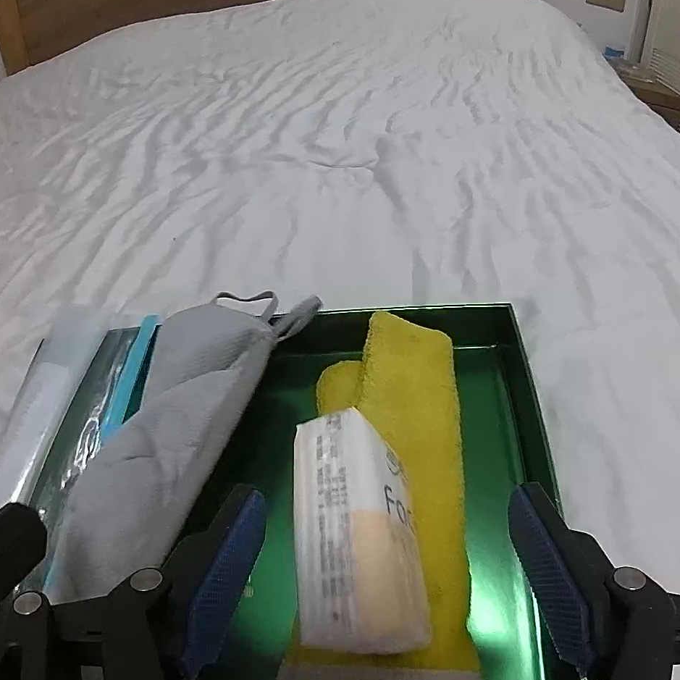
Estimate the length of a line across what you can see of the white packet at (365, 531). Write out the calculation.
True size ≈ 3.4 cm
Opposite edges: (295, 536), (413, 528)
Apparent size = √((413 − 295)² + (536 − 528)²) = 118 px
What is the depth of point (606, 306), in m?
0.26
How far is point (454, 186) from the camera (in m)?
0.35
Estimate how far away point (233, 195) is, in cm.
35.0
